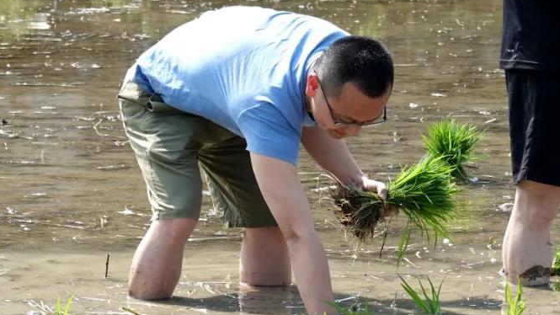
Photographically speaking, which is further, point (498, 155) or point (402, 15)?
point (402, 15)

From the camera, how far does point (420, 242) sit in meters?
9.26

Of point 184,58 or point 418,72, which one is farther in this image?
point 418,72

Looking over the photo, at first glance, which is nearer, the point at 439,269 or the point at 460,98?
the point at 439,269

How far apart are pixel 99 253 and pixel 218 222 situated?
1.01 meters

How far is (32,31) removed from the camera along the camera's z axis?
59.6 ft

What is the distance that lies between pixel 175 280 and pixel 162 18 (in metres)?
11.7

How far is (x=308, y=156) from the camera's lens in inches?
460

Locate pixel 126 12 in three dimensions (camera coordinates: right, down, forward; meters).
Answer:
(-1.28, -1.22, 20.12)

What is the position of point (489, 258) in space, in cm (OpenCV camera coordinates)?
(77, 37, 887)

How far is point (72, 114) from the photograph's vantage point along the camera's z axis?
12927mm

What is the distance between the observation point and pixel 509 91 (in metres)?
7.82

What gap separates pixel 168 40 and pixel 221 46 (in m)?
0.57

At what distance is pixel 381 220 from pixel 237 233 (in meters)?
1.61

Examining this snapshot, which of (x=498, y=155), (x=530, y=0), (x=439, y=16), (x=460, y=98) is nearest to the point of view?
(x=530, y=0)

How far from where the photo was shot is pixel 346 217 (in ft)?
26.3

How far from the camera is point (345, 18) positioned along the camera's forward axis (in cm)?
1935

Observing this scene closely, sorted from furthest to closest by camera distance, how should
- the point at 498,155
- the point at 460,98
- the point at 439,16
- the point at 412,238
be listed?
1. the point at 439,16
2. the point at 460,98
3. the point at 498,155
4. the point at 412,238

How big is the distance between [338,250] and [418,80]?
574 centimetres

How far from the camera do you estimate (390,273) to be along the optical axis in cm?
849

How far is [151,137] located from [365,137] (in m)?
4.16

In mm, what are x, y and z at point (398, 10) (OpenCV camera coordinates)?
(1004, -1242, 20330)

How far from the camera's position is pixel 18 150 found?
37.8 ft
